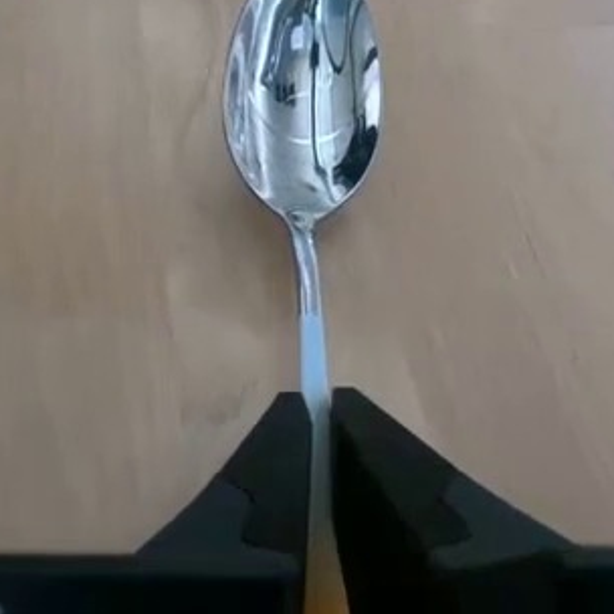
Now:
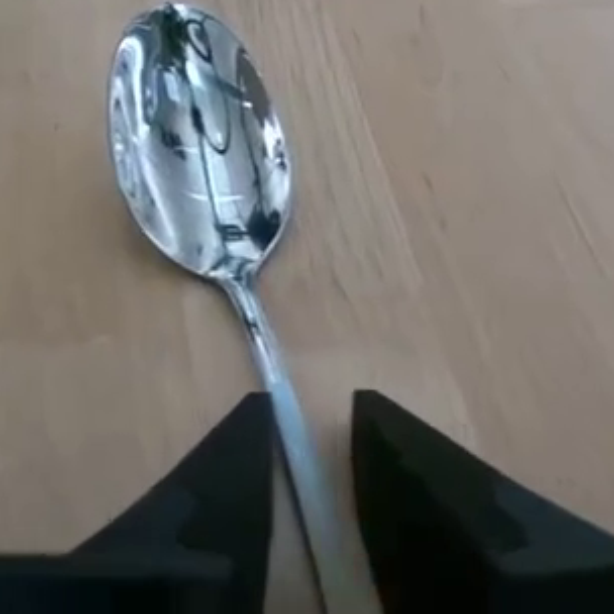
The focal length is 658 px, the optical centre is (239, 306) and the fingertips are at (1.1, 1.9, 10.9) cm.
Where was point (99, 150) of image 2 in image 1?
[95, 132]
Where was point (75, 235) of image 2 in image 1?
[72, 214]
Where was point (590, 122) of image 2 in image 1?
[544, 136]
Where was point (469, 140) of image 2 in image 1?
[433, 145]
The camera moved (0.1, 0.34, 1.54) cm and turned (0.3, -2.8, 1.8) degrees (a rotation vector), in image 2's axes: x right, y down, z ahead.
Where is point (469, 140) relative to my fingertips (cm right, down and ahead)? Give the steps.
Match in image 1: (433, 145)
Lens distortion: small
With the camera's turn undone = (433, 145) rotated by (-0.3, 2.8, -1.8) degrees = (463, 140)
Shift in x = 463 - 469 = -6 px, too small to triangulate
Estimated depth: about 13.4 cm
Right of the camera = (x - centre x) * depth / focal length = (469 - 239) * 13.4 / 658 = 4.7 cm
Down from the camera = (y - centre y) * depth / focal length = (140 - 306) * 13.4 / 658 = -3.4 cm
Offset = (right, down, depth) - fingertips = (4.7, -3.4, 13.4) - (1.1, 1.9, 10.9) = (3.6, -5.3, 2.5) cm
Between the fingers? no
